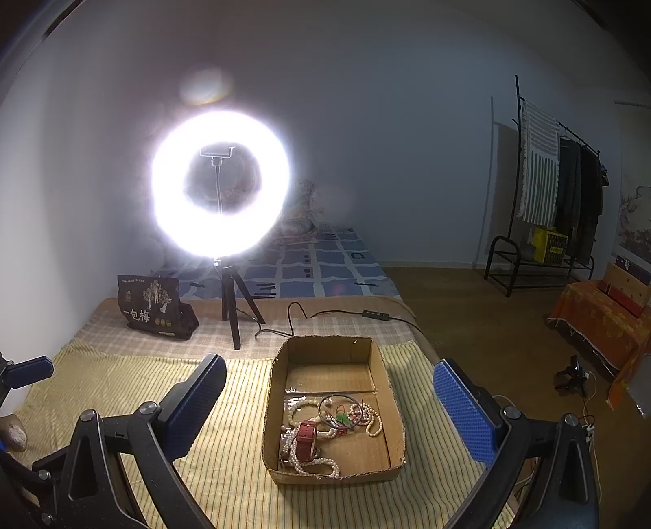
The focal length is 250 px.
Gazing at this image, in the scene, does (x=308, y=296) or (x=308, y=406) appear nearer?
(x=308, y=406)

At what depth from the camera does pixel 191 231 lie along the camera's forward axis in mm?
447

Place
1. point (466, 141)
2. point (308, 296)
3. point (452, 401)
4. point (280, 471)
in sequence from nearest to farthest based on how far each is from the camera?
point (452, 401)
point (280, 471)
point (308, 296)
point (466, 141)

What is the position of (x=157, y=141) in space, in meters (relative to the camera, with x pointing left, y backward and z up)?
(0.790, -0.824, 0.656)

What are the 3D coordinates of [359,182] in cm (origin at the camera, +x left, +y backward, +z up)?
(-22.8, -165.7, 71.1)

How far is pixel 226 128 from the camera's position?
1.194 feet

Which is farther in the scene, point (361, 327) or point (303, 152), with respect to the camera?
point (303, 152)

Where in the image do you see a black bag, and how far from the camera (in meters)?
(153, 307), 0.498 meters

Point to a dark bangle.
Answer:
(340, 407)

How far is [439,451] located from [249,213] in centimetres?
52.9

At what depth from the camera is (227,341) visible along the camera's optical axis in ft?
1.751

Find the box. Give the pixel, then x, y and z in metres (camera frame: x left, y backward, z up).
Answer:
[392,410], at (-0.093, -0.319, -0.183)

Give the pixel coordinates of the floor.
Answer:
(468,309)

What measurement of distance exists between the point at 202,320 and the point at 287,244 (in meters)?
0.744

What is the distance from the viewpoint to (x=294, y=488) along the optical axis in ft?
0.800

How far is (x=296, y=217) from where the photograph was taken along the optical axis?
3.995 feet

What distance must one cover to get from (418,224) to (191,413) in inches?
76.99

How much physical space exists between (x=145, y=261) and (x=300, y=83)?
4.881 ft

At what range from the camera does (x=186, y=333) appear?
20.47 inches

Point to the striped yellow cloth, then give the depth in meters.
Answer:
(227, 467), 0.260 meters

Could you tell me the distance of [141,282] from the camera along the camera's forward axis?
49.4 cm

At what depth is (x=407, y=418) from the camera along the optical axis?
351mm

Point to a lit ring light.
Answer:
(221, 183)
